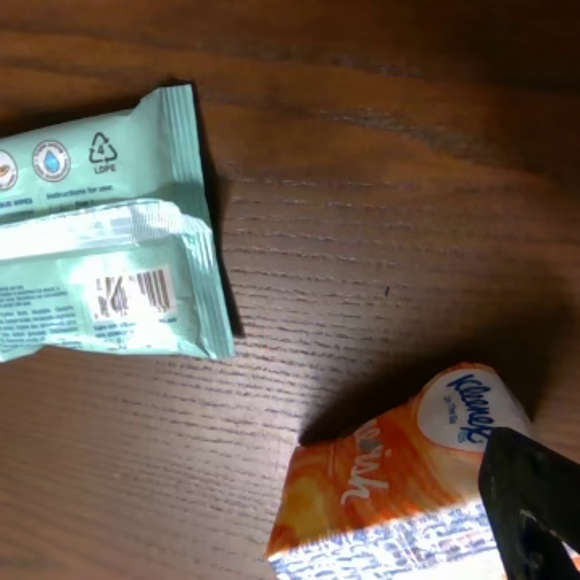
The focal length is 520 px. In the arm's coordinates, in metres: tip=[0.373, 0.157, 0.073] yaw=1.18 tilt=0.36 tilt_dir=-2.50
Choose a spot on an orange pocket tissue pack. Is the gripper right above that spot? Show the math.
Orange pocket tissue pack: at (381, 517)
Going straight down, the gripper lands at: (292, 334)
Offset right in the image ~ 0.031 m
Offset up in the image ~ -0.026 m
Image right, in the arm's axes = (cos(yaw), sin(yaw)) = (cos(1.18), sin(1.18)) = (0.381, 0.925)
Image up, in the arm's axes = (-sin(yaw), cos(yaw)) = (-0.925, 0.381)
Move = offset right * image right + offset up * image up = 0.031 * (0.381, 0.925) + (-0.026) * (-0.925, 0.381) = (0.036, 0.019) m
New position = tip + move = (0.373, 0.157) + (0.036, 0.019) = (0.409, 0.176) m
Distance to move = sqrt(0.036**2 + 0.019**2) = 0.041 m
Lined up (within 0.02 m)? 0.041 >= 0.02, so no
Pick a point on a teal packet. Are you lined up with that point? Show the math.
Teal packet: at (94, 279)
Going straight down, the gripper lands at: (292, 334)
Offset right in the image ~ -0.061 m
Offset up in the image ~ 0.018 m
Image right, in the arm's axes = (cos(yaw), sin(yaw)) = (cos(1.18), sin(1.18)) = (0.381, 0.925)
Image up, in the arm's axes = (-sin(yaw), cos(yaw)) = (-0.925, 0.381)
Move = offset right * image right + offset up * image up = -0.061 * (0.381, 0.925) + 0.018 * (-0.925, 0.381) = (-0.040, -0.050) m
New position = tip + move = (0.373, 0.157) + (-0.040, -0.050) = (0.333, 0.107) m
Distance to move = sqrt((-0.040)**2 + (-0.050)**2) = 0.064 m
Lined up (within 0.02 m)? 0.064 >= 0.02, so no
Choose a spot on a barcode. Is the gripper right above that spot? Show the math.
Barcode: at (137, 292)
Going straight down, the gripper lands at: (292, 334)
Offset right in the image ~ -0.047 m
Offset up in the image ~ 0.014 m
Image right, in the arm's axes = (cos(yaw), sin(yaw)) = (cos(1.18), sin(1.18)) = (0.381, 0.925)
Image up, in the arm's axes = (-sin(yaw), cos(yaw)) = (-0.925, 0.381)
Move = offset right * image right + offset up * image up = -0.047 * (0.381, 0.925) + 0.014 * (-0.925, 0.381) = (-0.031, -0.038) m
New position = tip + move = (0.373, 0.157) + (-0.031, -0.038) = (0.342, 0.119) m
Distance to move = sqrt((-0.031)**2 + (-0.038)**2) = 0.049 m
Lined up (within 0.02 m)? 0.049 >= 0.02, so no
